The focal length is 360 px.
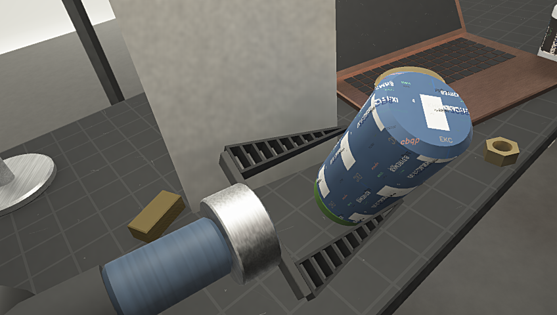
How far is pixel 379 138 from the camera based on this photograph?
23.9 cm

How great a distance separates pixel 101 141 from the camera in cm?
55.7

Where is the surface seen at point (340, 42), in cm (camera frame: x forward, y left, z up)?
(60.1, -10.4, 19.4)

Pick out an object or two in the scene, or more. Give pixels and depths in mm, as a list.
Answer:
- nut [500,156]: 407 mm
- laptop [436,48]: 642 mm
- block [156,216]: 386 mm
- jar [392,146]: 234 mm

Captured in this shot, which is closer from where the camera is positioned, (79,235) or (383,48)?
(79,235)

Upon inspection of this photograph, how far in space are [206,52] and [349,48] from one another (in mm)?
355

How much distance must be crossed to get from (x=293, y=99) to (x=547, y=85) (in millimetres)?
391

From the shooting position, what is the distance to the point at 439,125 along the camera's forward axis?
235 millimetres

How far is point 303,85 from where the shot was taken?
1.250 feet

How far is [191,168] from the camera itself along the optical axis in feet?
1.242

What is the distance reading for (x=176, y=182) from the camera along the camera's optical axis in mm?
459

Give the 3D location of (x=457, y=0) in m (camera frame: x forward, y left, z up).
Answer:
(0.676, -0.339, 0.298)

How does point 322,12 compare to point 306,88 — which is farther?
point 306,88

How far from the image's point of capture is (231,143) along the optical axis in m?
0.382

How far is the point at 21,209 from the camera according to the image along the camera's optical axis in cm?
45.5

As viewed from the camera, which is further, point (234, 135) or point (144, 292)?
point (234, 135)

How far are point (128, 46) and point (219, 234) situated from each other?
17.4cm

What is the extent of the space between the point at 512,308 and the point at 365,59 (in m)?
1.041
